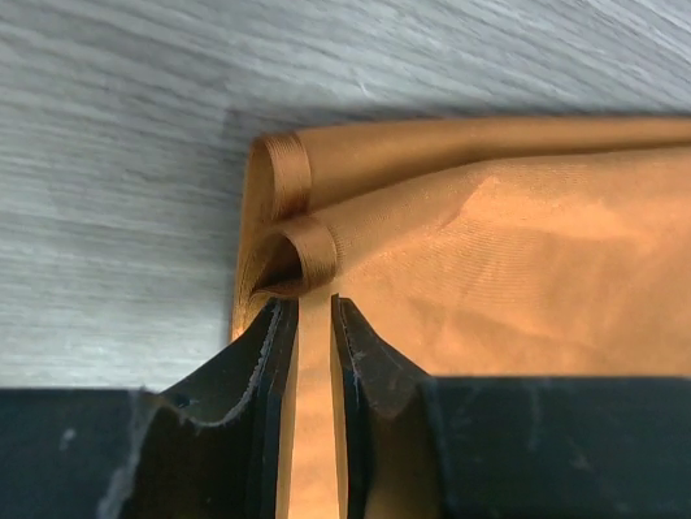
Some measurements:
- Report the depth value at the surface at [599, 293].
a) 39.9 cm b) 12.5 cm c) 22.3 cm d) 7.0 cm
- c)
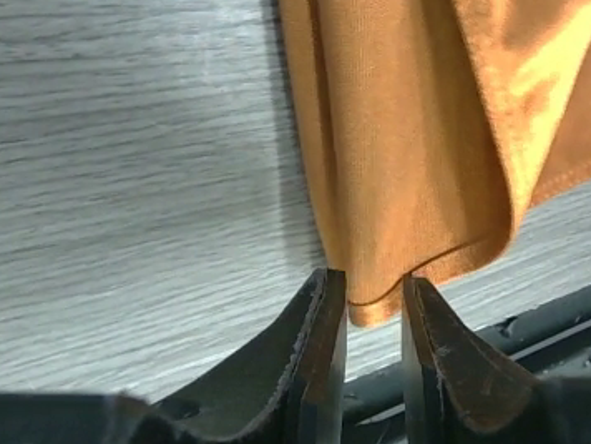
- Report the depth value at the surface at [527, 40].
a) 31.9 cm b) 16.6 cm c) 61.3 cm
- b)
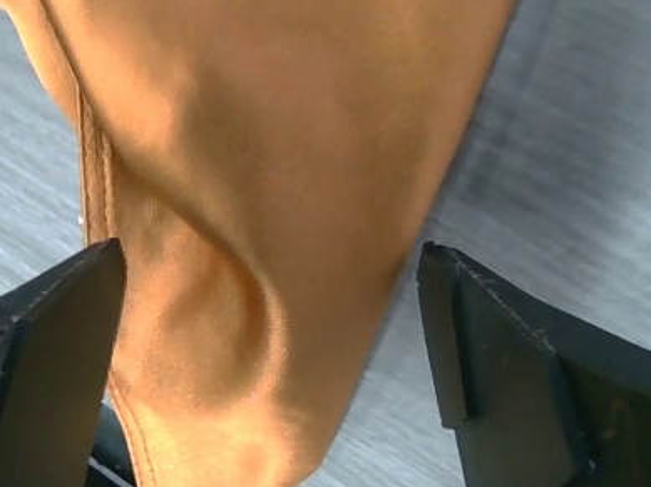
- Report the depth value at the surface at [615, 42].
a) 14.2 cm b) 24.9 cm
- a)
